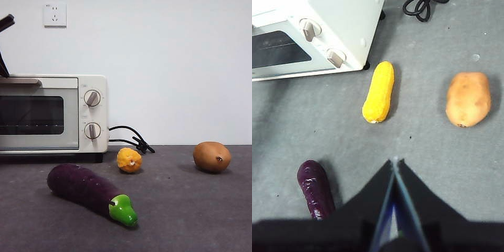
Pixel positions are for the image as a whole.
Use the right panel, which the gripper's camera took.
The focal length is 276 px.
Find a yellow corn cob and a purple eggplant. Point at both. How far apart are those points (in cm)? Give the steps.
Yellow corn cob: pixel (378, 92), depth ~ 49.1 cm
Purple eggplant: pixel (315, 188), depth ~ 45.0 cm
Difference across the image ~ 18.9 cm
Depth difference = 49.1 - 45.0 = 4.1 cm
Straight-line distance = sqrt(difference across the image**2 + depth difference**2) = sqrt(18.9**2 + 4.1**2) = 19.3 cm
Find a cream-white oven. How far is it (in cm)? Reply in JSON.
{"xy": [300, 15], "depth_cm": 44.3}
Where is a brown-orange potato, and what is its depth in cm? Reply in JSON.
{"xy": [468, 98], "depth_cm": 39.2}
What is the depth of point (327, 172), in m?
0.501
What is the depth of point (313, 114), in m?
0.588
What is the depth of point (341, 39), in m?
0.488
